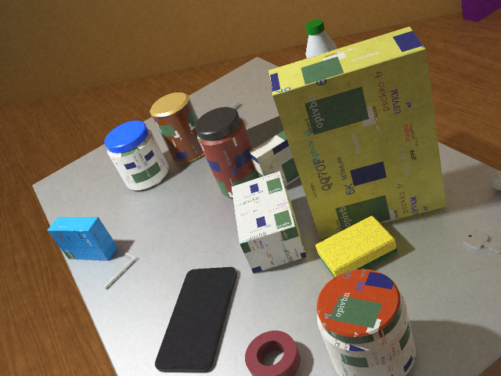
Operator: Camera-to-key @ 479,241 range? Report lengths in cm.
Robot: 66.9
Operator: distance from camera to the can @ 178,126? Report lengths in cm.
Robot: 96.2
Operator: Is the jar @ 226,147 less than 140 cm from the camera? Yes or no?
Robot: Yes
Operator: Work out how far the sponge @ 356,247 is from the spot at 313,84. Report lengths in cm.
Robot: 21.5
